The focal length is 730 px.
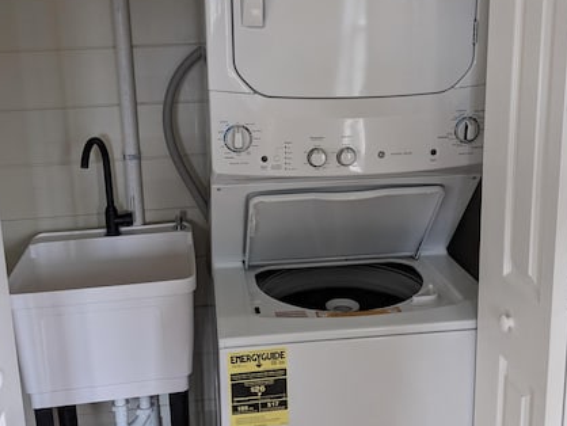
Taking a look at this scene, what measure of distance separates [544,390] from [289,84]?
0.84 metres

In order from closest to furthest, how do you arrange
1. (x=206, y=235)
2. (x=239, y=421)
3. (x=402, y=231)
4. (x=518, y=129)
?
(x=518, y=129) < (x=239, y=421) < (x=402, y=231) < (x=206, y=235)

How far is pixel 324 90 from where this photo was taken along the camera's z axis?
168cm

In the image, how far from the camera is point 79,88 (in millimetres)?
2254

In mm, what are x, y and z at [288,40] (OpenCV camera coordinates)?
(11, -390, 1628)

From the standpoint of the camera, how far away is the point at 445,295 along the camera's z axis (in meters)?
1.86

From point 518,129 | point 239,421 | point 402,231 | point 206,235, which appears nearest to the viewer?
point 518,129

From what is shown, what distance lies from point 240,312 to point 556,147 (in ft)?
2.80

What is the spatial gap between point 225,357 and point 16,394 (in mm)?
439

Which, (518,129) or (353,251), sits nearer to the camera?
(518,129)

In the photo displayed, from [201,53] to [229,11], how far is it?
622 mm

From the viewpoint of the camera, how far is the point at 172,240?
7.56 ft

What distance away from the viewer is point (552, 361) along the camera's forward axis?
1.31 metres

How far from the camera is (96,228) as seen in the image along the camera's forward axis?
2377 millimetres

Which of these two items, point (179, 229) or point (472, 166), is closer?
point (472, 166)

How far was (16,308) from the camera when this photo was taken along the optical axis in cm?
185

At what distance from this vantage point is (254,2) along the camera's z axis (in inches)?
62.1

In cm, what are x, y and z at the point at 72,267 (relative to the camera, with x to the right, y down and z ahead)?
(-65, 17, 230)

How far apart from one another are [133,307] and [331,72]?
0.79m

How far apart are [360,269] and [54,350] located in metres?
0.85

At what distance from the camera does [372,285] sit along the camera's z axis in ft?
6.84

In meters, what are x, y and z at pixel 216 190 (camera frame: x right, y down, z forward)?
(-0.16, -0.05, 1.76)
